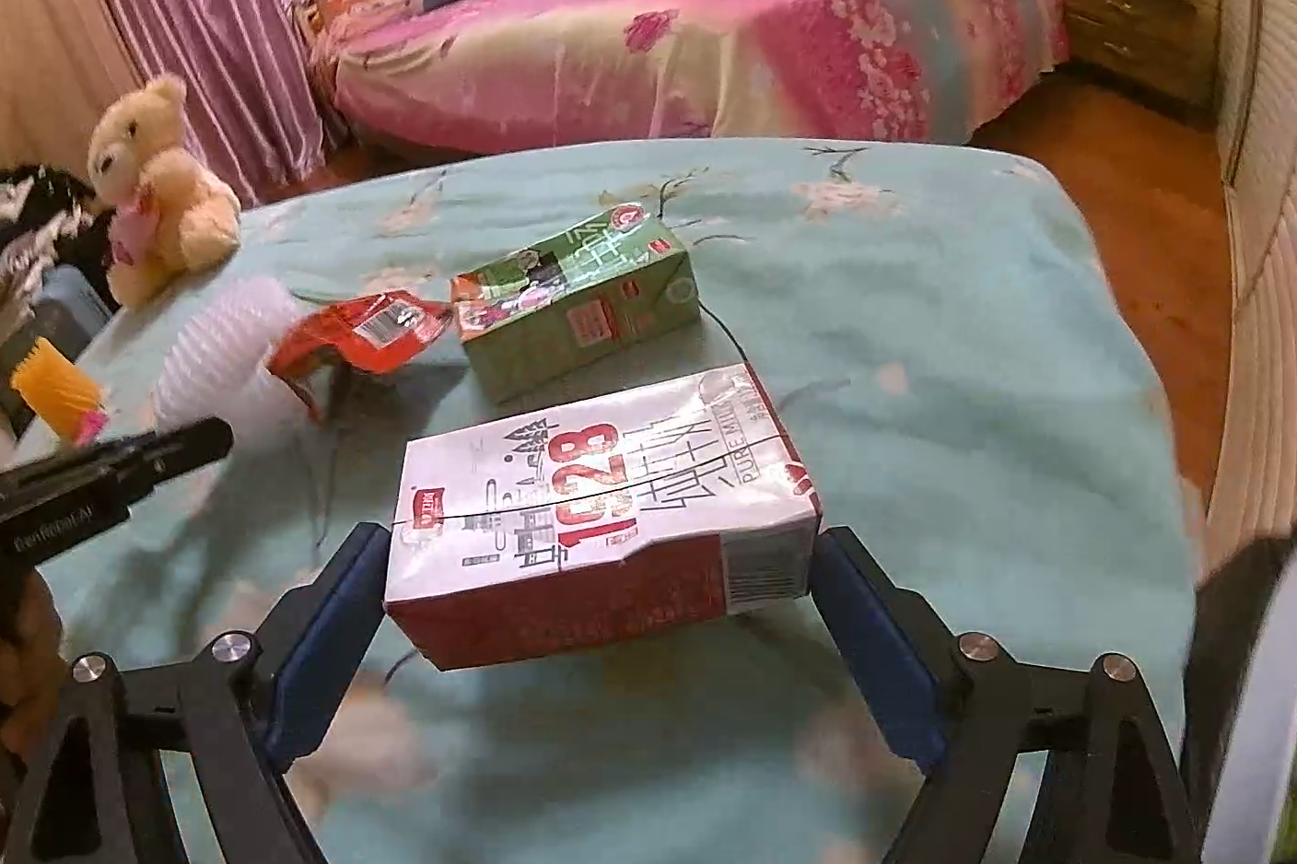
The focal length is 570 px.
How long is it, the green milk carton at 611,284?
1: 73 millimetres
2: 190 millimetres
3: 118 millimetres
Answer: 1
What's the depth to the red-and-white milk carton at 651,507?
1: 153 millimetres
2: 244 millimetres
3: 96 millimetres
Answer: 3
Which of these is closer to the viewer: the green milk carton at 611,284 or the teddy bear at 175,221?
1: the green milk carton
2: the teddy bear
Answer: 1
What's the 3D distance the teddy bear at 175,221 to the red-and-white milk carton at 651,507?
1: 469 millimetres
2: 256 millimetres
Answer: 1
